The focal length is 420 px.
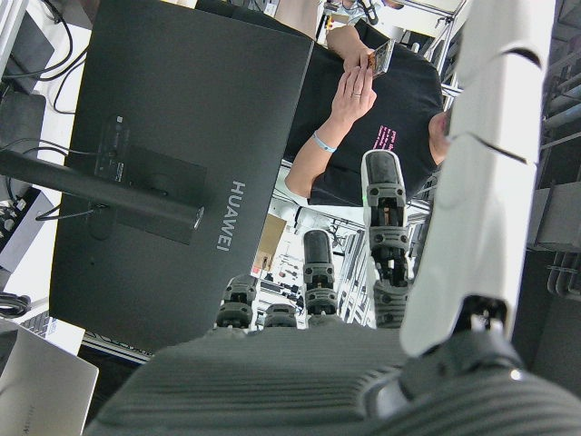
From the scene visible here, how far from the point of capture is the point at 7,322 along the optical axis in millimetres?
713

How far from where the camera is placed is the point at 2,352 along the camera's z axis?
2.298 ft

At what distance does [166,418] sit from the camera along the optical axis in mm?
73

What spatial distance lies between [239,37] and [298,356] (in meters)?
0.57

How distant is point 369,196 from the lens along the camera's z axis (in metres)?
0.20

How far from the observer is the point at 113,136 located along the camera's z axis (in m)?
0.62

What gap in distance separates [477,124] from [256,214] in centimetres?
54.3

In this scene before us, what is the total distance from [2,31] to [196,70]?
1.224 ft

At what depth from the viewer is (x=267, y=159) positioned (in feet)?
1.97

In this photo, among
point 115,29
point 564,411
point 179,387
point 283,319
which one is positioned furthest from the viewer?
point 115,29

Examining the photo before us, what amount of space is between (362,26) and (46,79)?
3.099ft

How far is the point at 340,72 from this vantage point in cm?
115.0

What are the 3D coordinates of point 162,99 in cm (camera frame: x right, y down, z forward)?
(-18.5, -17.3, 60.1)

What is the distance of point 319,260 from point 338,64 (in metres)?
1.03

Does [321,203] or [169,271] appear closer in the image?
[169,271]

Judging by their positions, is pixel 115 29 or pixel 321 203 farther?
pixel 321 203

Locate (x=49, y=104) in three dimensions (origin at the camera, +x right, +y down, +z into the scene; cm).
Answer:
(-41.0, -19.6, 70.9)

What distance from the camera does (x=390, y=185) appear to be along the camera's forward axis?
194mm

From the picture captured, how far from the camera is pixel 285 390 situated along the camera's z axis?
7.8 cm

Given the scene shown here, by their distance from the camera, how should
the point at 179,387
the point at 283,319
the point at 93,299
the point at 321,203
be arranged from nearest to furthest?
the point at 179,387
the point at 283,319
the point at 93,299
the point at 321,203

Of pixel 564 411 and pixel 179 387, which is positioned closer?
pixel 564 411

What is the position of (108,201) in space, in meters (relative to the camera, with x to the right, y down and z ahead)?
(-0.237, -0.025, 0.545)

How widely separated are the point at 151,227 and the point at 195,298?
0.418 ft
